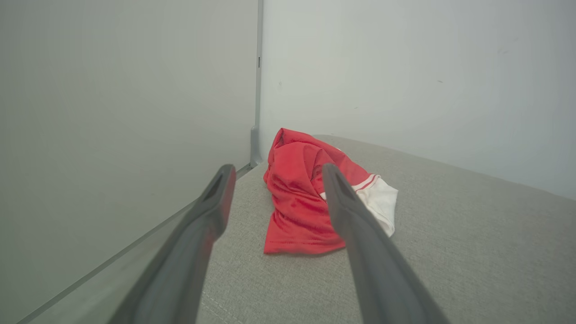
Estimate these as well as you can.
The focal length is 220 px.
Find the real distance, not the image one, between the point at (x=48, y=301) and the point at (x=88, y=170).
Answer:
27.4 centimeters
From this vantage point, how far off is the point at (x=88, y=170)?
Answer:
42.9 centimeters
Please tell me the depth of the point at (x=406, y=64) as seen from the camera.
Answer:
61.8 centimeters
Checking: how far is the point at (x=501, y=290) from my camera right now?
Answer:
21.8 centimeters
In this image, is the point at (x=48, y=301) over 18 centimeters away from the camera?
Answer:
yes
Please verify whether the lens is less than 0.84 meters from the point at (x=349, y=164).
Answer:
yes
